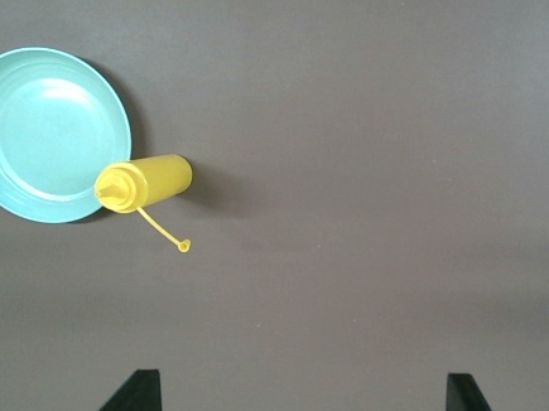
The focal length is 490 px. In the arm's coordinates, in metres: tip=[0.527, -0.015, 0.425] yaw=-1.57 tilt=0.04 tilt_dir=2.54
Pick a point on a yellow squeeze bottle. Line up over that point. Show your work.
Yellow squeeze bottle: at (130, 185)
Going straight down, the gripper lands at: (334, 204)
Error right in the picture ≈ -0.179 m
Error up in the picture ≈ 0.040 m
Picture right, in the arm's axes = (cos(yaw), sin(yaw)) = (cos(-1.57), sin(-1.57)) = (0.001, -1.000)
Picture up, in the arm's axes = (-sin(yaw), cos(yaw)) = (1.000, 0.001)
Move = error right · picture right + error up · picture up = -0.179 · (0.001, -1.000) + 0.040 · (1.000, 0.001) = (0.040, 0.179) m
Target = tip + move = (0.527, -0.015) + (0.040, 0.179) = (0.567, 0.164) m
Length of the move = √(0.040² + 0.179²) = 0.183 m
Lined up before the move (within 0.02 m)? 0.183 ≥ 0.02, so no
